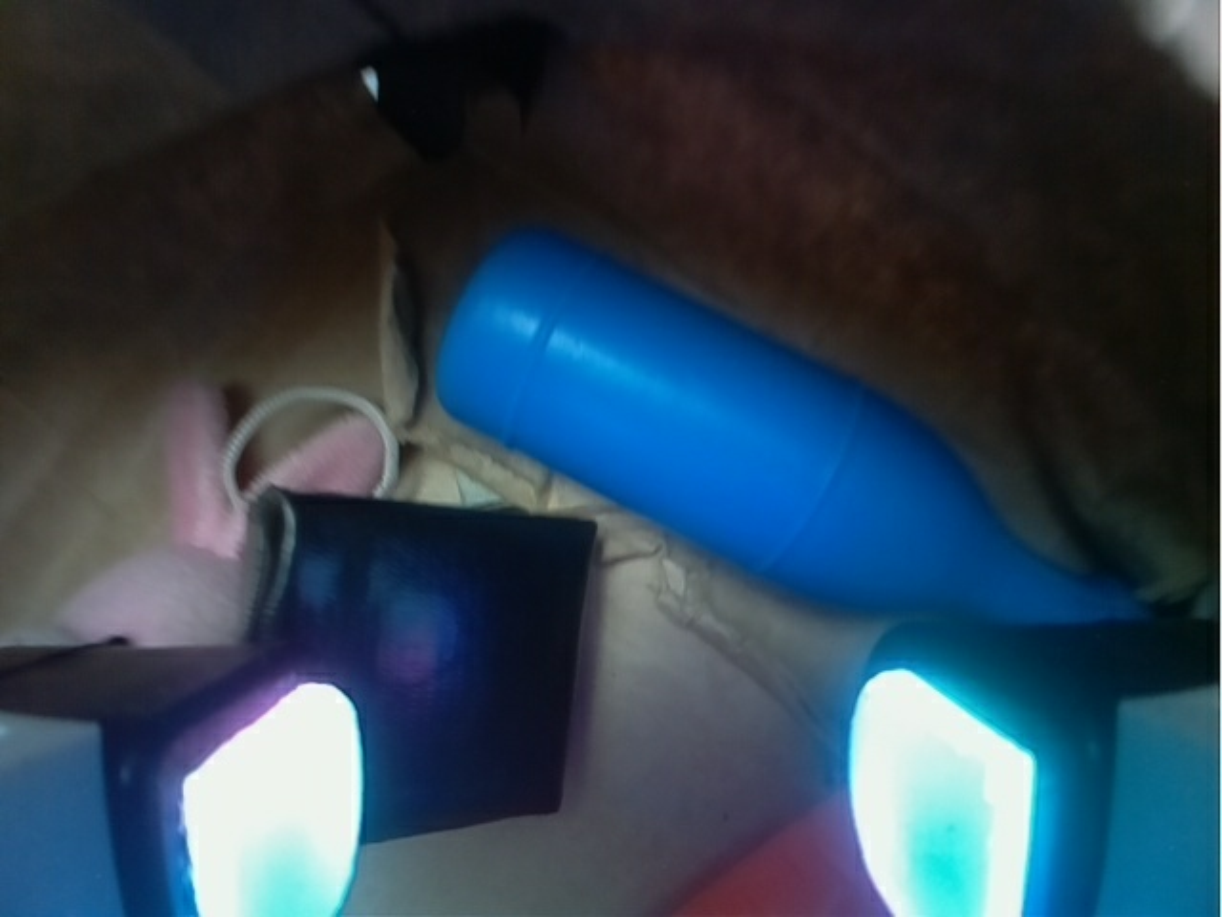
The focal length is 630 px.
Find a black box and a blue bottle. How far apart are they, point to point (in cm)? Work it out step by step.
Black box: at (430, 660), depth ≈ 7.9 cm
Blue bottle: at (745, 461), depth ≈ 8.2 cm
Offset across the image ≈ 4.8 cm
Depth offset = 8.2 - 7.9 = 0.3 cm
Straight-line distance = √(offset across the image² + depth offset²) = √(4.8² + 0.3²) = 4.8 cm
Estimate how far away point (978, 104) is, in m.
0.076
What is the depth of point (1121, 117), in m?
0.065
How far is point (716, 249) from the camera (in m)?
0.112
